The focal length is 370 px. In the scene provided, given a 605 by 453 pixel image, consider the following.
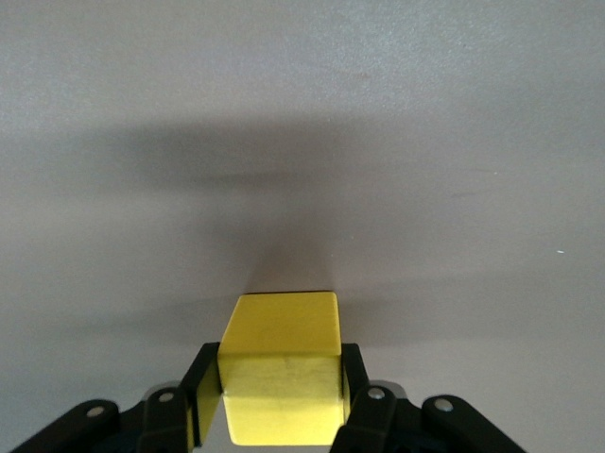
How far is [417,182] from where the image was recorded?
0.16m

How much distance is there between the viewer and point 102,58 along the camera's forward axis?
0.15 m

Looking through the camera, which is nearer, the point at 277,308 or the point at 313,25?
the point at 313,25

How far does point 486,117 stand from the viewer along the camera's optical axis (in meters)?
0.15

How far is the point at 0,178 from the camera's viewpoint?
169 mm

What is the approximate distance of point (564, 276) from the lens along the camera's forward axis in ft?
0.56

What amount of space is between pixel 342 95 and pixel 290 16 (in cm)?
3.6

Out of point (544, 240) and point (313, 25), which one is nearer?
point (313, 25)

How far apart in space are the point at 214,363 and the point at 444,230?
115 millimetres

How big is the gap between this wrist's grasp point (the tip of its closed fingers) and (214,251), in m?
0.06

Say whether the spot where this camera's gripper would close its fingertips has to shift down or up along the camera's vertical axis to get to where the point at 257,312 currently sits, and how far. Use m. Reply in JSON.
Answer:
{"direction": "up", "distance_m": 0.021}

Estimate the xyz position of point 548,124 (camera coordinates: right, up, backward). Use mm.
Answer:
(101, 43, -150)

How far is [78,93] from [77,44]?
0.063ft

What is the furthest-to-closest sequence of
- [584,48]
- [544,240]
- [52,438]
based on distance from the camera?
[544,240], [584,48], [52,438]

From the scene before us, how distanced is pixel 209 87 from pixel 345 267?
0.10 metres

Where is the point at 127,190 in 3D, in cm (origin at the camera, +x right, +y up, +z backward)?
(-8.2, 1.7, -16.8)

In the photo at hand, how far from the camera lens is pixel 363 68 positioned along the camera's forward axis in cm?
14.6

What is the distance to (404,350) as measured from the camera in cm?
18.8

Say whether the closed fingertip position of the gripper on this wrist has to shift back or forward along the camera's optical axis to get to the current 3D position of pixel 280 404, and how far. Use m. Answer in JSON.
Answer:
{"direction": "back", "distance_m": 0.021}

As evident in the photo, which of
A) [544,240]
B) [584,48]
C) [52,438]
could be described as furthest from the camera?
[544,240]

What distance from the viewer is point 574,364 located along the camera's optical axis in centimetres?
18.6

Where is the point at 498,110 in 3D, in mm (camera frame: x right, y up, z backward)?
(80, 48, -149)

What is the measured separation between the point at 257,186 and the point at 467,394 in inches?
6.18

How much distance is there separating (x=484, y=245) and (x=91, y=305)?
198 mm

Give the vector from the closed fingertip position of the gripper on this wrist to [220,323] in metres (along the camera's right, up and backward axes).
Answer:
(-0.033, 0.011, -0.024)

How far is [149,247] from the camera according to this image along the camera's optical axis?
0.18 m
